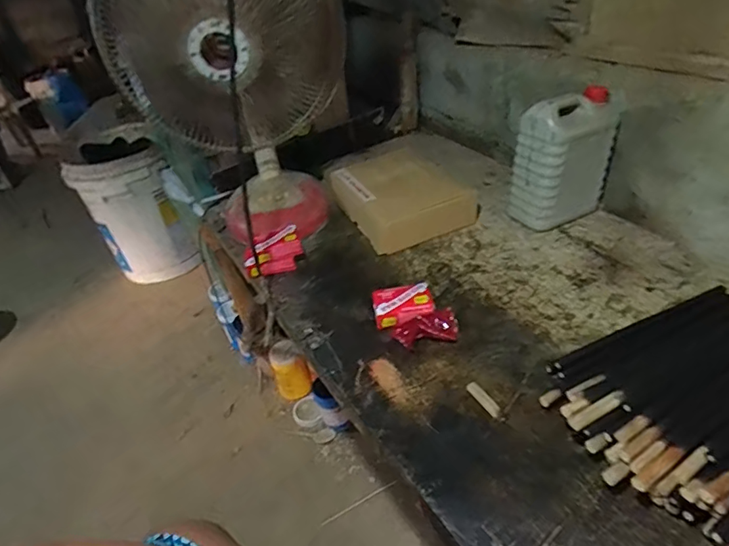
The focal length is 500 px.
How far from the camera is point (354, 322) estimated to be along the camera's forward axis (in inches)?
32.46

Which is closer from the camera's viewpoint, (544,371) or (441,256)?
(544,371)

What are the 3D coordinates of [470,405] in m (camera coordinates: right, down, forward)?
(0.138, 0.174, 0.655)

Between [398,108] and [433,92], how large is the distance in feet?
0.487

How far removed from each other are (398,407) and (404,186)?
0.529 metres

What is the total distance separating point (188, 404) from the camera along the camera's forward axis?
4.694 ft

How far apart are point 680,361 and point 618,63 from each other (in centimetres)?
58.9

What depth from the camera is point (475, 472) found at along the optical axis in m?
0.587

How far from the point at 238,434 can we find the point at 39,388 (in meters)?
0.634

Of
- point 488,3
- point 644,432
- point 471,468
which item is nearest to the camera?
point 644,432

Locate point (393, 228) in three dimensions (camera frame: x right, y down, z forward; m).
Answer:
(0.057, -0.088, 0.979)

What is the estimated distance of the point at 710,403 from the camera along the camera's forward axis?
553 millimetres

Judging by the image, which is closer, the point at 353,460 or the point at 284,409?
the point at 353,460

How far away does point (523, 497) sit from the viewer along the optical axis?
556mm

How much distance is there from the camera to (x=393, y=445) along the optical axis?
0.628 m

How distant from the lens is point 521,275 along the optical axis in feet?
2.850

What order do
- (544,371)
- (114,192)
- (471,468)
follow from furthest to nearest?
(114,192), (544,371), (471,468)

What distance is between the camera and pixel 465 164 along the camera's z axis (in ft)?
4.082

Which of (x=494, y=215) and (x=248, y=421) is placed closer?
(x=494, y=215)

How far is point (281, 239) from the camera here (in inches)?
37.01

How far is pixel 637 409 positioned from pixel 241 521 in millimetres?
947

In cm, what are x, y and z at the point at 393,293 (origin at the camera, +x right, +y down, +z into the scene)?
(4.7, 3.3, 81.1)

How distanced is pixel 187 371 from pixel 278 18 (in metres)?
1.107
